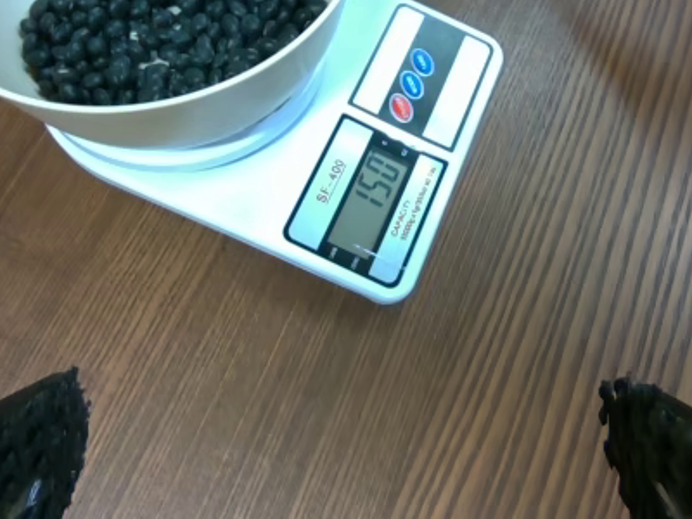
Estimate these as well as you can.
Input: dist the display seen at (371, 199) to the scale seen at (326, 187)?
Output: Between the display seen at (371, 199) and the scale seen at (326, 187), the distance is 2.1 cm.
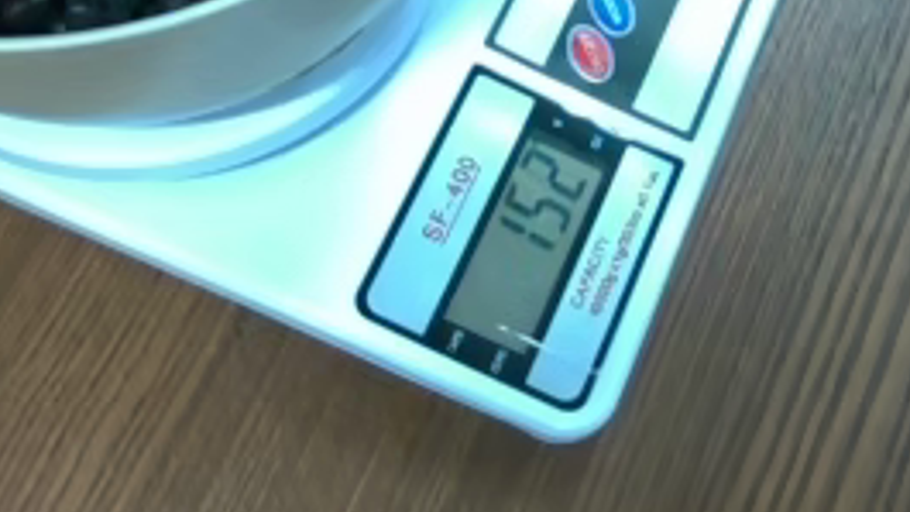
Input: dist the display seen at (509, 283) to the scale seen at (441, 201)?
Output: Between the display seen at (509, 283) and the scale seen at (441, 201), the distance is 2.5 cm.
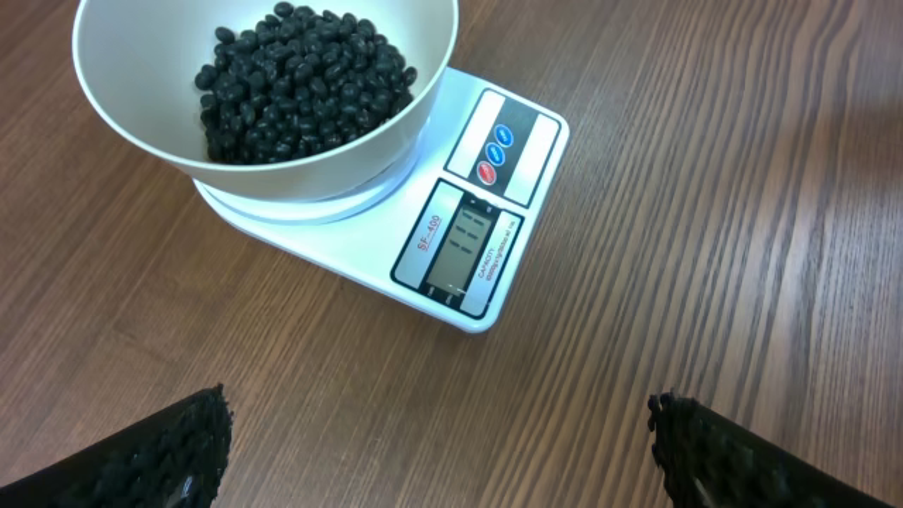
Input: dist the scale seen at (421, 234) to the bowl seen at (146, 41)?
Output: Between the scale seen at (421, 234) and the bowl seen at (146, 41), the distance is 17.1 cm.
